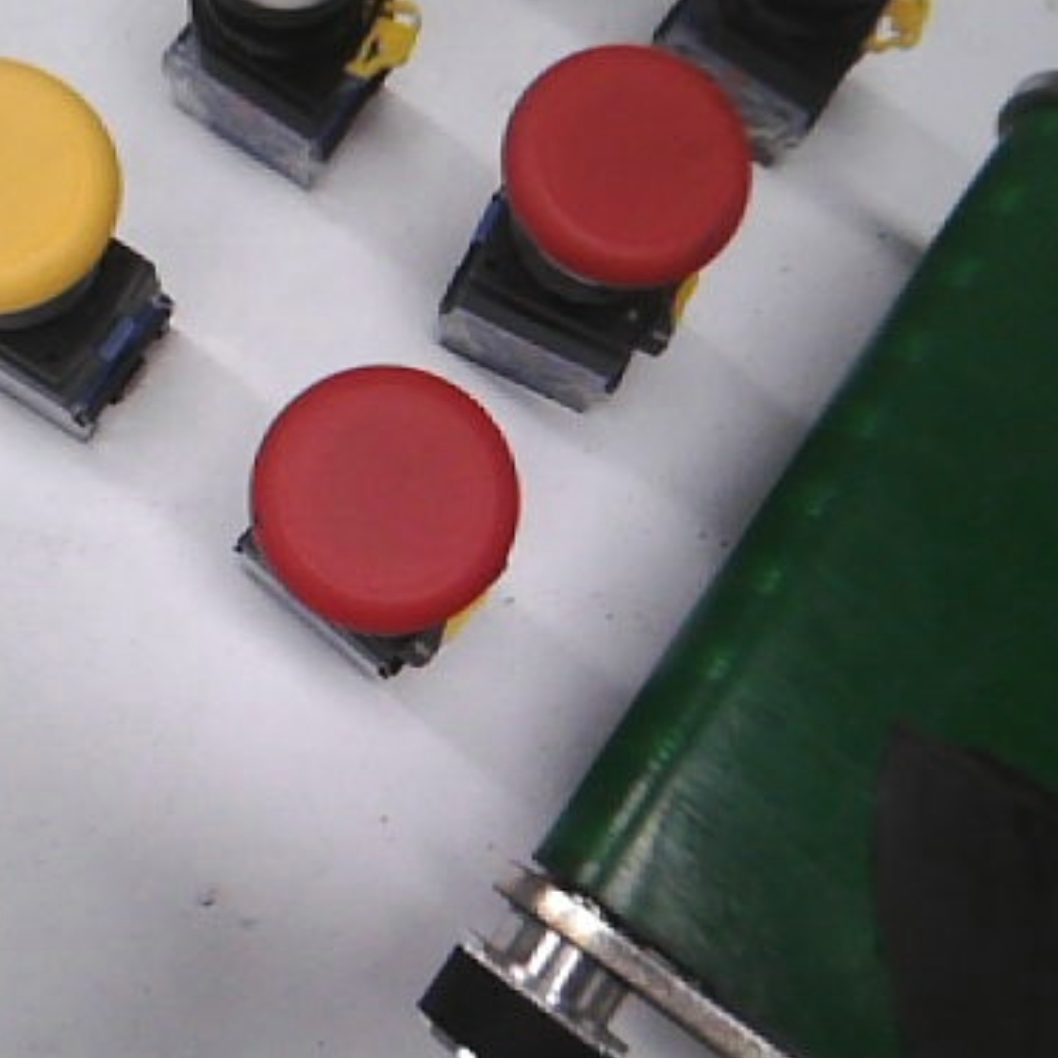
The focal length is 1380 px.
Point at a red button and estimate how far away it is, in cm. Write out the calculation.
Location: (383, 496)
Edges: (291, 404), (479, 592)
Apparent size = sqrt((479 - 291)^2 + (592 - 404)^2) = 266 px
Actual size: about 3.8 cm
Distance from the camera = focal length * actual size / apparent size = 1380 * 3.8 / 266 = 19.7 cm
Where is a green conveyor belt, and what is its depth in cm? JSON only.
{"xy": [1042, 544], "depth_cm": 20.9}
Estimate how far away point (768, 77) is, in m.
0.267
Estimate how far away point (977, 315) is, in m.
0.216
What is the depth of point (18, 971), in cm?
24.6
